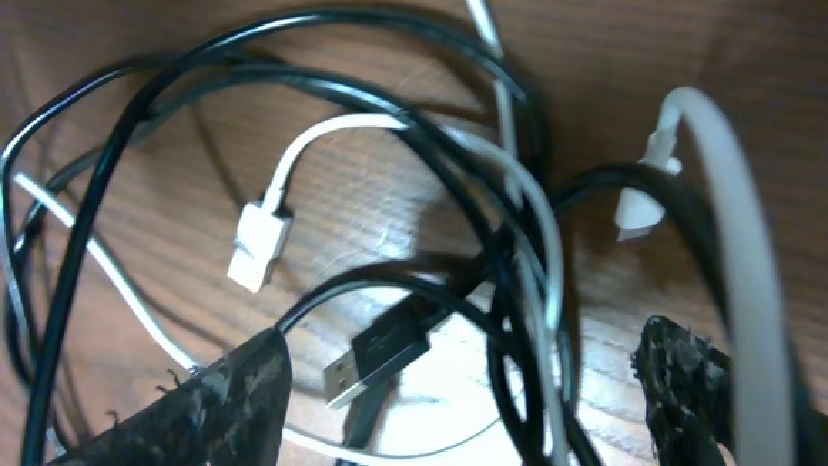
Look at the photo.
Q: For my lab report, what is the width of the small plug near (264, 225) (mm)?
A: Probably around 15 millimeters.
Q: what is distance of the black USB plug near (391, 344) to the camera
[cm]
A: Its depth is about 12.7 centimeters.
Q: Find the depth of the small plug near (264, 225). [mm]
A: I'd say 141 millimeters.
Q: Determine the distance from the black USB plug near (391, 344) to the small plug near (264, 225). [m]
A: ~0.054 meters
